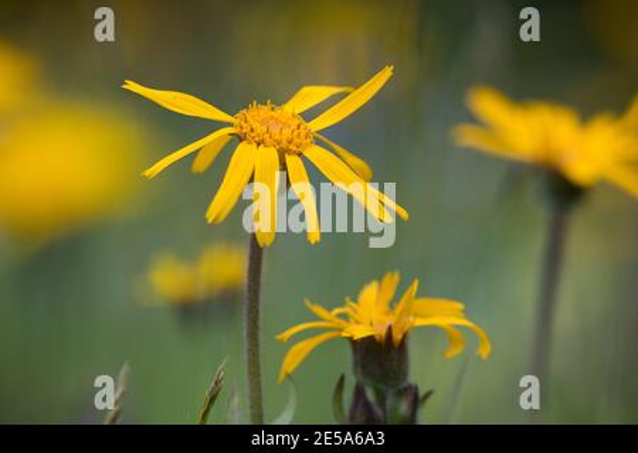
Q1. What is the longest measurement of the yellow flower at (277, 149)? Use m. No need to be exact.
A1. Best guess, 0.07 meters.

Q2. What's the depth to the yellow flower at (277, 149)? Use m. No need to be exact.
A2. I'd estimate 0.35 meters.

